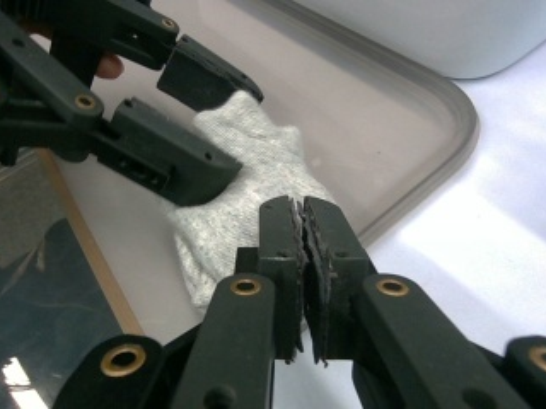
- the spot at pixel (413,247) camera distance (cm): 13.5
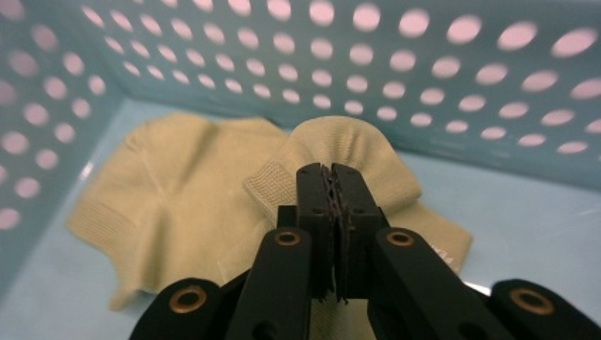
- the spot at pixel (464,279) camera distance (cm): 11.9
